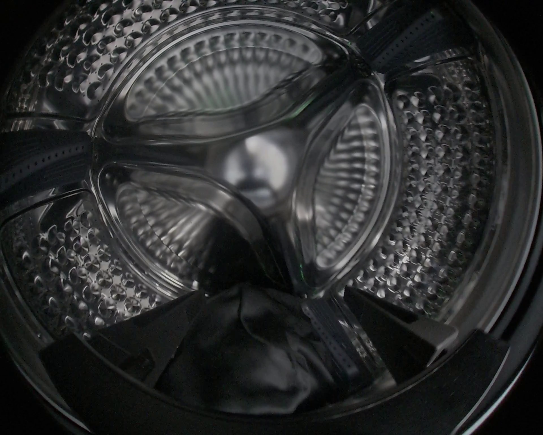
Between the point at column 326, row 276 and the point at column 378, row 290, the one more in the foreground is the point at column 378, row 290.
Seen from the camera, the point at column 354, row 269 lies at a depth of twenty-five centimetres.
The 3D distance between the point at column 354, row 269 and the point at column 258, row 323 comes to twenty-one centimetres.
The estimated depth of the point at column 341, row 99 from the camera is sixteen centimetres.
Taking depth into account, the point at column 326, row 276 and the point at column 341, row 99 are thirty centimetres apart.
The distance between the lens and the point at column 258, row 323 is thirteen centimetres.
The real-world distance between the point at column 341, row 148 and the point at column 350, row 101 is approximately eight centimetres.
